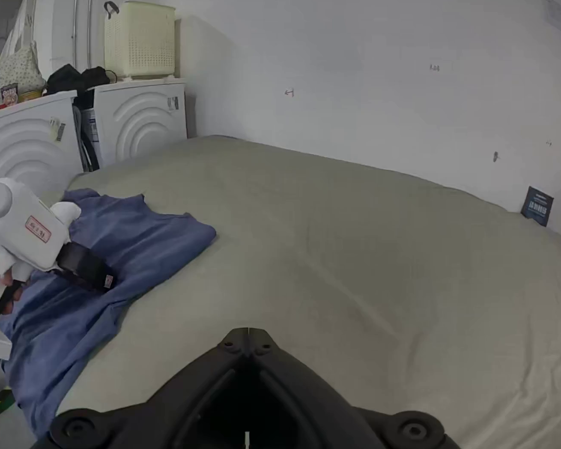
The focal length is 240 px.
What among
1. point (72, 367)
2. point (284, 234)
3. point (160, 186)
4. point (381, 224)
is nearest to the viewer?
point (72, 367)

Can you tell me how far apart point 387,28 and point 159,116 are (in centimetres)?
115.0

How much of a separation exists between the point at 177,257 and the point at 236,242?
10.3cm

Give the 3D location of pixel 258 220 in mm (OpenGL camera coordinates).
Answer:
(-43, 7, -471)

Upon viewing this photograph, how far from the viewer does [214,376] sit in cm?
6.8

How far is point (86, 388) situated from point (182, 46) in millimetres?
1695

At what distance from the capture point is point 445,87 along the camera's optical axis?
740 millimetres

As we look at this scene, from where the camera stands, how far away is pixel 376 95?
0.89 meters

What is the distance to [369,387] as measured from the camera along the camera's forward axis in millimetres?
208

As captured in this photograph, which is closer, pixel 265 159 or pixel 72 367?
pixel 72 367

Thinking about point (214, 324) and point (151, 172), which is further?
point (151, 172)

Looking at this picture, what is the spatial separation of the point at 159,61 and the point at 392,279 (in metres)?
1.51

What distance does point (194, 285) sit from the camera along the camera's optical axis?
0.31m

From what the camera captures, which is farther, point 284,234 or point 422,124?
point 422,124

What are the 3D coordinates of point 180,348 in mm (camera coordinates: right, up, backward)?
(-106, -135, -227)

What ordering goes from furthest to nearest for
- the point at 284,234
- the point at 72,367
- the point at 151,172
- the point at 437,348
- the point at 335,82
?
the point at 335,82 > the point at 151,172 > the point at 284,234 > the point at 437,348 > the point at 72,367

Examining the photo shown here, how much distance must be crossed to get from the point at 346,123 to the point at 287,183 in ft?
1.80

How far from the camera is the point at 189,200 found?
533mm

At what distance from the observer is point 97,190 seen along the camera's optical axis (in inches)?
22.44

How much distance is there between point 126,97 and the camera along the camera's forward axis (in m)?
0.85

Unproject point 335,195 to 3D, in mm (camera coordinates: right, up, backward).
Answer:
(144, 75, -624)

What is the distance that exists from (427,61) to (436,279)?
2.929ft

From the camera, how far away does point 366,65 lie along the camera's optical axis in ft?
2.79
